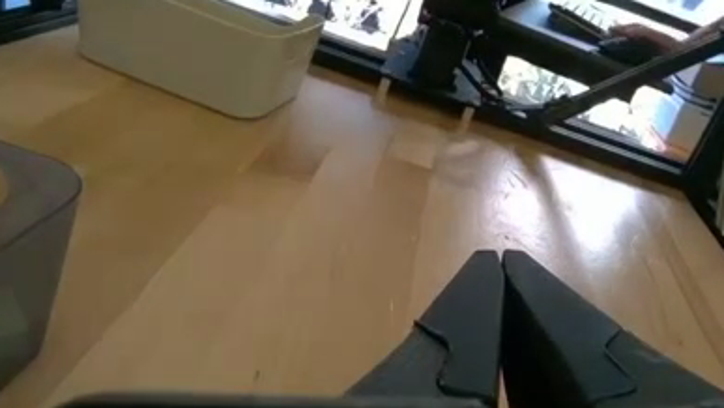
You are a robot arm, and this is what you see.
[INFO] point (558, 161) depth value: 71.4 cm
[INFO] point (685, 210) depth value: 69.3 cm
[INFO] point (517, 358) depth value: 8.3 cm
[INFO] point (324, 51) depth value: 76.4 cm
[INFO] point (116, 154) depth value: 45.6 cm
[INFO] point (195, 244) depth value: 39.3 cm
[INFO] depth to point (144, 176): 44.2 cm
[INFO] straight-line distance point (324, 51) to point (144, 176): 38.0 cm
